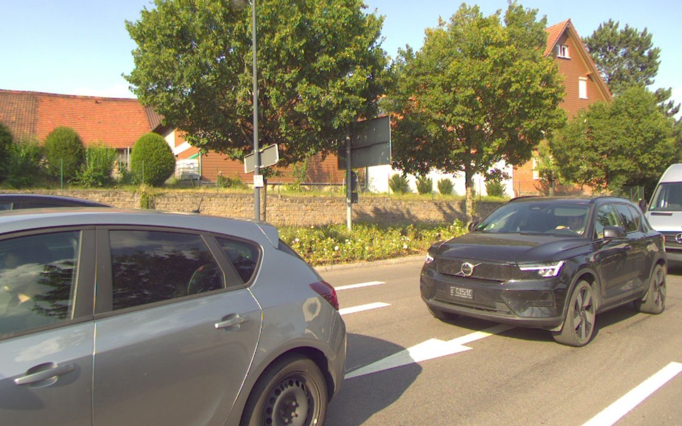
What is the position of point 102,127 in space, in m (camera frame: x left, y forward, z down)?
(18.71, 37.78, -6.45)

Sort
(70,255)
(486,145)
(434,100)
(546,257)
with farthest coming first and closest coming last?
(486,145) → (434,100) → (546,257) → (70,255)

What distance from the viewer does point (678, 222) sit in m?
11.9

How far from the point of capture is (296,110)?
43.9 ft

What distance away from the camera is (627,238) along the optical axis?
6633 millimetres

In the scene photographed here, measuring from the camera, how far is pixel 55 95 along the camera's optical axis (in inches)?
1569

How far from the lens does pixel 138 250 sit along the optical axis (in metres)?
2.38

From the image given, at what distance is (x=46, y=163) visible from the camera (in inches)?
805

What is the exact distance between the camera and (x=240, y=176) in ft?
88.2

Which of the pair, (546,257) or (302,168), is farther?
(302,168)

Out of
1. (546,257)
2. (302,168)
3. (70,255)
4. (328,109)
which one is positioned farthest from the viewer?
(302,168)

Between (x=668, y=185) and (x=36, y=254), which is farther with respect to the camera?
(x=668, y=185)

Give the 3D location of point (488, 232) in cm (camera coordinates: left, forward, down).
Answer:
(-183, 660, 23)

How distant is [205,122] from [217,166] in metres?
12.3

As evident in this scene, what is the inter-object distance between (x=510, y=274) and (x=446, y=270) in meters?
0.76

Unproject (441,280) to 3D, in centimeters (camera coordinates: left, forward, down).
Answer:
(-114, 601, 75)

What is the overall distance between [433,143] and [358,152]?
269 inches

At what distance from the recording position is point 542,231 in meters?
6.44

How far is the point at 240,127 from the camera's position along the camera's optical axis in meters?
14.1

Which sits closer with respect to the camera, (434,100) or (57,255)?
(57,255)

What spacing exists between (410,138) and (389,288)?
1094 cm

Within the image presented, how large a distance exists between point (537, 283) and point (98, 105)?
1682 inches

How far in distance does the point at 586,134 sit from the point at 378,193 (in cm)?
1082
